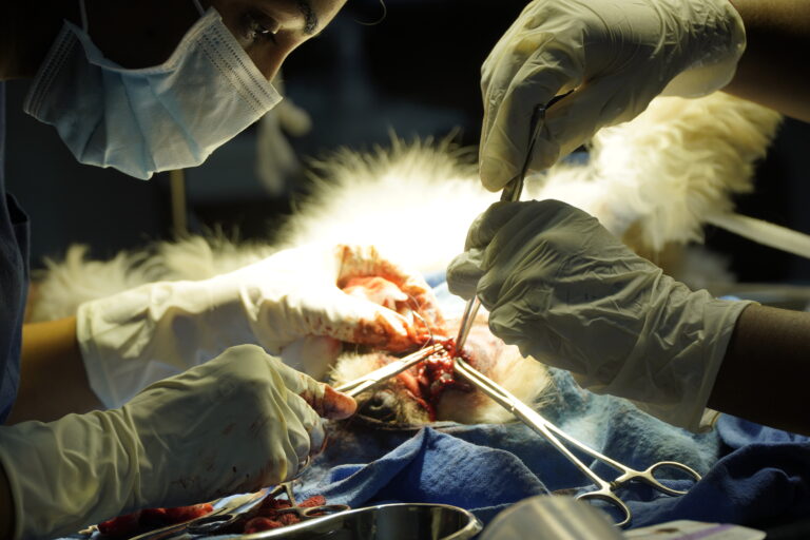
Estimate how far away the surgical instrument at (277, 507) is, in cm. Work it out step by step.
Edges: (189, 533), (321, 495)
True size ≈ 8.2 cm
Size in the image = √((321 − 189)² + (533 − 495)²) = 137 px
Focal length ≈ 2380 px
Depth = focal length × true size / size in the image = 2380 × 8.2 / 137 = 142.5 cm
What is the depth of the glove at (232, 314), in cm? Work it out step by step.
Edges: (86, 368), (427, 284)
True size ≈ 23.0 cm
Size in the image = √((427 − 86)² + (368 − 284)²) = 351 px
Depth = focal length × true size / size in the image = 2380 × 23.0 / 351 = 156.0 cm
